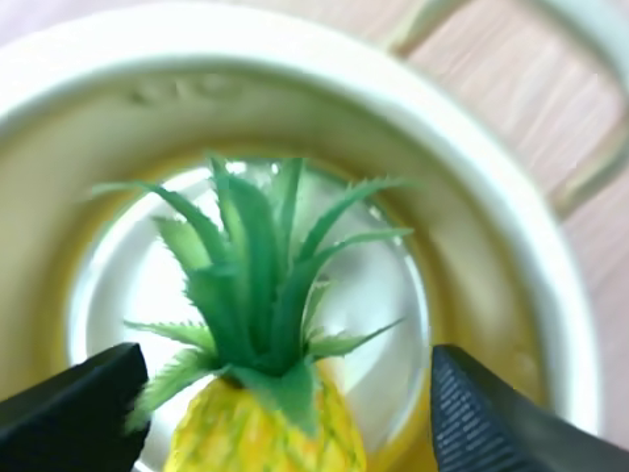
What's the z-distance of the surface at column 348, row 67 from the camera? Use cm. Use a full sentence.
In camera coordinates, the surface at column 348, row 67 has a depth of 10.2 centimetres.
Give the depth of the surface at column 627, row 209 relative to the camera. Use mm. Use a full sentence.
The distance between the lens and the surface at column 627, row 209 is 176 millimetres.
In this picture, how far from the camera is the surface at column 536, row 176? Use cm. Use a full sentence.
From where the picture was taken, the surface at column 536, row 176 is about 17.6 centimetres away.
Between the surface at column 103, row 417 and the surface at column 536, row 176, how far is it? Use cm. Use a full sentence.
The surface at column 536, row 176 and the surface at column 103, row 417 are 15.2 centimetres apart.
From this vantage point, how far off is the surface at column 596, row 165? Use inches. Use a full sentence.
The surface at column 596, row 165 appears at a camera distance of 6.9 inches.
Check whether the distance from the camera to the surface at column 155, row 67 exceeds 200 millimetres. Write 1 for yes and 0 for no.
0
